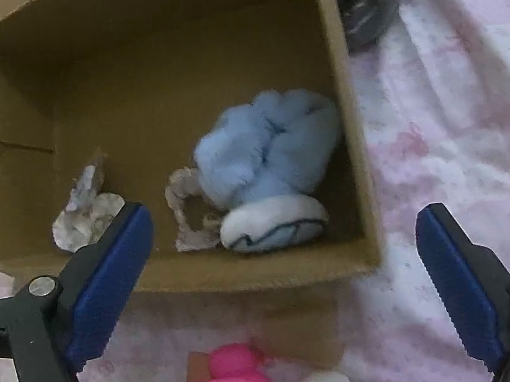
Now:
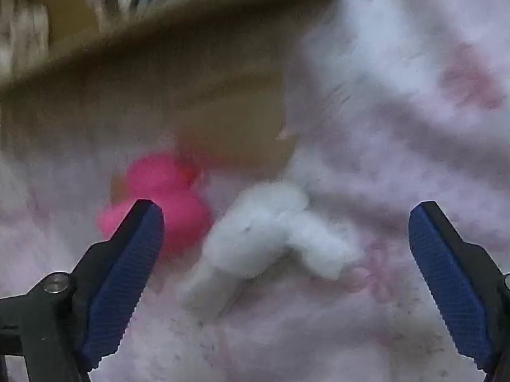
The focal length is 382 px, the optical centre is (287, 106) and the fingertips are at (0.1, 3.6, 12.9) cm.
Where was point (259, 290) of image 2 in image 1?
out of view
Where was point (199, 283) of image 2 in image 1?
out of view
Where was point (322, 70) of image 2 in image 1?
[367, 300]
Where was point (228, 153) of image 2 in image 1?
[295, 351]
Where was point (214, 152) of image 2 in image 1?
[283, 351]
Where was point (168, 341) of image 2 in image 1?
out of view
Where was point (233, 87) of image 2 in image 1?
[301, 307]
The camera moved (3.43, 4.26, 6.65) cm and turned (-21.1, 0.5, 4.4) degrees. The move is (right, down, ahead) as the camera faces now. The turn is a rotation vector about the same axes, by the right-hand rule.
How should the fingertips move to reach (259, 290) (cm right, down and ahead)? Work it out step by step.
Match in image 1: out of view, so can't triangulate
Depth by eye ≈ 14.6 cm
Right of the camera ≈ -1.1 cm
Down from the camera ≈ 7.7 cm
Offset = (right, down, depth) - fingertips = (-1.1, 7.7, 14.6) - (0.1, 3.6, 12.9) = (-1.2, 4.1, 1.7) cm
Would closing now pinch that exact spot? no
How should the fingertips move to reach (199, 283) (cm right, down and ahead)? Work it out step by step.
Match in image 1: out of view, so can't triangulate
Depth by eye ≈ 13.8 cm
Right of the camera ≈ -3.5 cm
Down from the camera ≈ 7.1 cm
Offset = (right, down, depth) - fingertips = (-3.5, 7.1, 13.8) - (0.1, 3.6, 12.9) = (-3.6, 3.5, 0.9) cm
Would closing now pinch that exact spot? no
